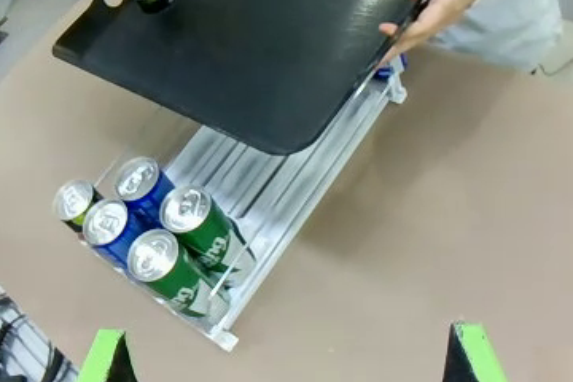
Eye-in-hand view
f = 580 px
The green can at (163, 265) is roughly 4.5 cm across.
